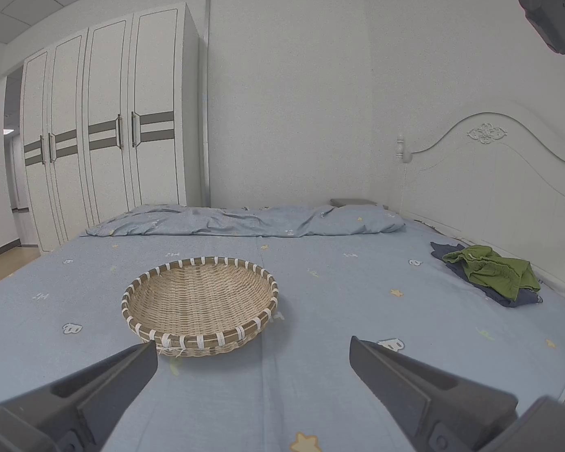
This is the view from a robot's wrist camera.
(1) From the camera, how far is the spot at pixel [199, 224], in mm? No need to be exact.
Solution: ~881 millimeters.
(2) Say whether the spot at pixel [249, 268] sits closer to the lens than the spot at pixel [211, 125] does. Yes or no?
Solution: Yes.
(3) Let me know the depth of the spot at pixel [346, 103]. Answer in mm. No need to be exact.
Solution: ~1823 millimeters.
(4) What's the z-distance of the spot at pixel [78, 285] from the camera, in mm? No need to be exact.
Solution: ~407 millimeters.
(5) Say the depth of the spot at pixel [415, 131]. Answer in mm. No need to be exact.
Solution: ~1279 millimeters.
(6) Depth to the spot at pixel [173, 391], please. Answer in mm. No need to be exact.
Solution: ~212 millimeters.
